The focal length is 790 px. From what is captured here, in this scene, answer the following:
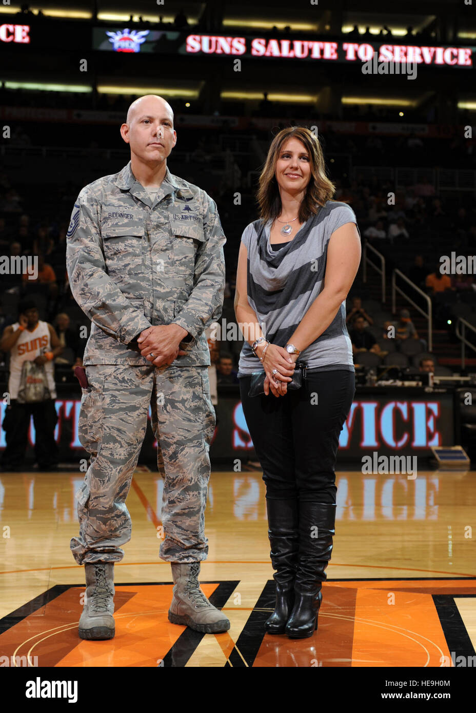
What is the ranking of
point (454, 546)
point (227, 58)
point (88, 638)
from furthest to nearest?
point (227, 58) > point (454, 546) > point (88, 638)

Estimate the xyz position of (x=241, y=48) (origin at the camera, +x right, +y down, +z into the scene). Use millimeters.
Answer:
(92, -8473, 21766)

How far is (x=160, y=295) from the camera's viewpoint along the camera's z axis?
293cm

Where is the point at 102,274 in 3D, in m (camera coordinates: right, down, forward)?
(-0.49, -0.30, 2.86)

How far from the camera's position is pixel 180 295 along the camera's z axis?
9.77 feet

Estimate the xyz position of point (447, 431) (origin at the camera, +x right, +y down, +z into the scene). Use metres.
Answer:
(2.44, 0.87, 9.20)

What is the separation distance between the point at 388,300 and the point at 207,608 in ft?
40.9

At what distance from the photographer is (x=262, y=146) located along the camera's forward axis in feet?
62.3

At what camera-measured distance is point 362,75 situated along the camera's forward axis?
24.9m

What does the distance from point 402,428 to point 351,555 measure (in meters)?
4.93

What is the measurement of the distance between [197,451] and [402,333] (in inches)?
375

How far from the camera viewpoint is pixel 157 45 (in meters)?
21.6

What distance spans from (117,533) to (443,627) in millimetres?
1213

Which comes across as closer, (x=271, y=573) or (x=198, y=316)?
(x=198, y=316)

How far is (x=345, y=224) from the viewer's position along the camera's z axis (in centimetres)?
283

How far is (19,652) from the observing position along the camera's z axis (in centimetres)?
254

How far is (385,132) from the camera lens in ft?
75.8

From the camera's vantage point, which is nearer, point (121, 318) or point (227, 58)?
point (121, 318)

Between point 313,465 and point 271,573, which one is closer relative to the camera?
point 313,465

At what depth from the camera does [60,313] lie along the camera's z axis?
10.4 metres

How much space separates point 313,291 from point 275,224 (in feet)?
1.05

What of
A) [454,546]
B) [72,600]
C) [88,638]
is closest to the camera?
[88,638]

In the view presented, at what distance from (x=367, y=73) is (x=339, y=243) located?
22.6 metres
